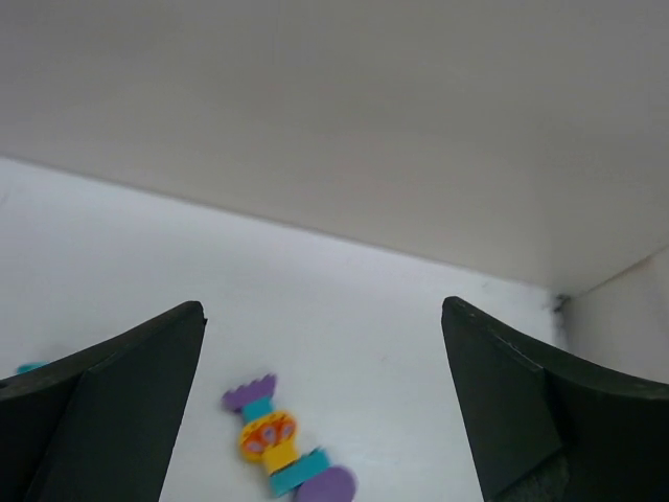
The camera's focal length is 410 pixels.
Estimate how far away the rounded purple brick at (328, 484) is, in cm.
42.6
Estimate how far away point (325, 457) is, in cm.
43.3
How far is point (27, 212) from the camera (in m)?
0.537
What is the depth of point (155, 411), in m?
0.108
